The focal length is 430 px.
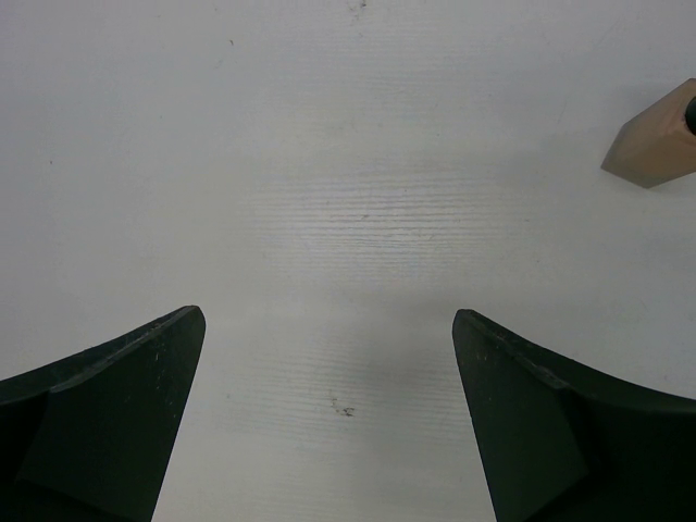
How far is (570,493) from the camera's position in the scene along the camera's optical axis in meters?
0.074

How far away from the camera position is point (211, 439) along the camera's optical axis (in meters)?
0.297

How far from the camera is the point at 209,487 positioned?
0.298 meters

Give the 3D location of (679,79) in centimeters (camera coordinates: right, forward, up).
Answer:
(20.2, 25.4, 11.3)

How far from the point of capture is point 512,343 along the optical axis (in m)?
0.106

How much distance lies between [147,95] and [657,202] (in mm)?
348

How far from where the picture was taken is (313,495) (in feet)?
0.939

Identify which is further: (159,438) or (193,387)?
(193,387)

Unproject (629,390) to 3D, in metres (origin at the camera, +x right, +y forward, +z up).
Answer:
(0.052, 0.077, -0.023)

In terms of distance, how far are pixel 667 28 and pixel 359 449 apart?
12.79 inches

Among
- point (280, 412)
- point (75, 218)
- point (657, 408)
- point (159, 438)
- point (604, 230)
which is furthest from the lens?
point (75, 218)

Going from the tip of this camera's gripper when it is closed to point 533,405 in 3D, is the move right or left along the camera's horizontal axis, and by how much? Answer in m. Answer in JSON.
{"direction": "right", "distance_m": 0.045}

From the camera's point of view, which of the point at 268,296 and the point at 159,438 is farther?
the point at 268,296

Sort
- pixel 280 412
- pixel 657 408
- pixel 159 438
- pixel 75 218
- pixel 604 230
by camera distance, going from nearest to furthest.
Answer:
pixel 657 408 → pixel 159 438 → pixel 604 230 → pixel 280 412 → pixel 75 218

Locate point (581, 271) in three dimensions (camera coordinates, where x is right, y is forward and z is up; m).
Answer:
(0.147, 0.261, -0.002)

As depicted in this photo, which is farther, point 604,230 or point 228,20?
point 228,20

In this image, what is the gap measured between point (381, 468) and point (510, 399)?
207 millimetres

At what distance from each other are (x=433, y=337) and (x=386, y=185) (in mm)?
104

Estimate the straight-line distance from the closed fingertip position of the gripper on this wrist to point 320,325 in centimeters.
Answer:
13.8

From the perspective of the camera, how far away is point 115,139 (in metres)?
0.311

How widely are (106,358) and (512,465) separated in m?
0.097

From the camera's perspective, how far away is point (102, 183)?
0.312 m

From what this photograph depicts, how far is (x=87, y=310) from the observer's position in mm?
313

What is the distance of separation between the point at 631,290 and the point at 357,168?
0.186 meters

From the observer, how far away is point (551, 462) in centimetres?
8.0

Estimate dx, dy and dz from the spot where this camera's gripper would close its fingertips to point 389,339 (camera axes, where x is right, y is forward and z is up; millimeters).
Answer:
(36, 129, -30)

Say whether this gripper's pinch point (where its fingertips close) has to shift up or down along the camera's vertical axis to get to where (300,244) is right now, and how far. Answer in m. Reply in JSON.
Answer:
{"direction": "up", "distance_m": 0.033}
